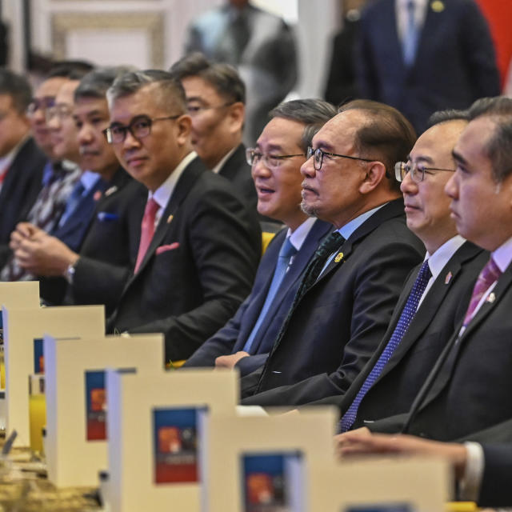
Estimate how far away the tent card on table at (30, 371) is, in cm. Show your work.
Endpoints: (29, 308), (29, 447)
Real span ~ 30.7 cm
Apparent span = 447 - 308 = 139 px
Focal length ~ 2660 px
Depth = focal length * real span / apparent span = 2660 * 30.7 / 139 = 587.5 cm
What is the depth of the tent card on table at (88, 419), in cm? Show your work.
Endpoints: (96, 338), (96, 487)
Real span ~ 29.2 cm
Apparent span = 487 - 338 = 149 px
Depth = focal length * real span / apparent span = 2660 * 29.2 / 149 = 521.3 cm
